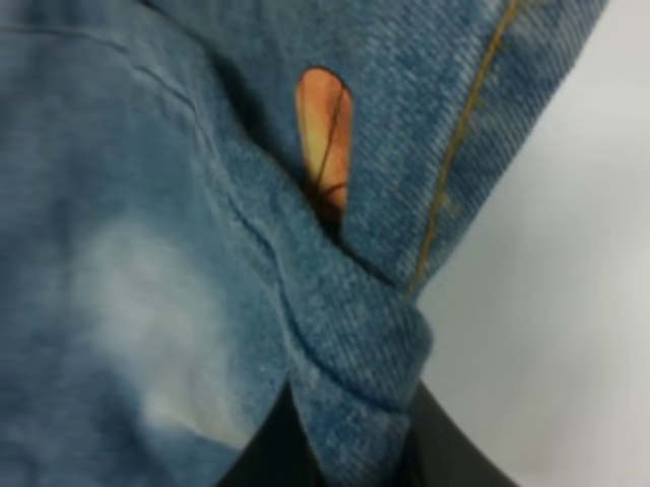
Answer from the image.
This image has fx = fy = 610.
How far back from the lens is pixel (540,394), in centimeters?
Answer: 30.7 cm.
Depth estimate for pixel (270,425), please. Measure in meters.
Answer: 0.091 m.
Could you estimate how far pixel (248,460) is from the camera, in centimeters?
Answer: 8.3 cm.
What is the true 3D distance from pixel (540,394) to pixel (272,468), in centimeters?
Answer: 25.8 cm.
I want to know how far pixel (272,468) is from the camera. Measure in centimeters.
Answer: 8.1 cm.
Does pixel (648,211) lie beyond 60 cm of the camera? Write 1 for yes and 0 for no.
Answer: 0
